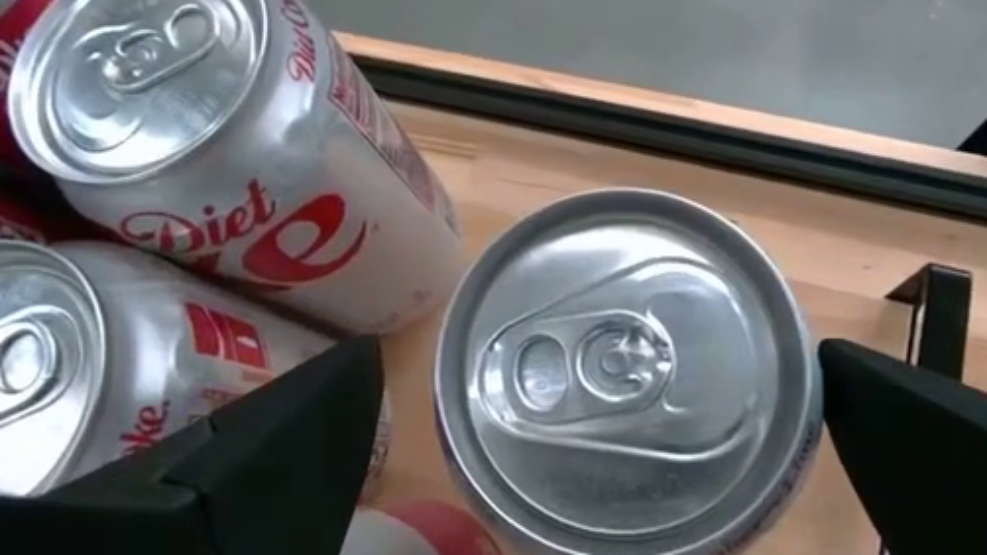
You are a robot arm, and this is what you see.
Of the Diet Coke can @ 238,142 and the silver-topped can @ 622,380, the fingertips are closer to the silver-topped can.
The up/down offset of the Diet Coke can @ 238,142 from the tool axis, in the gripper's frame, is 1.3 inches up.
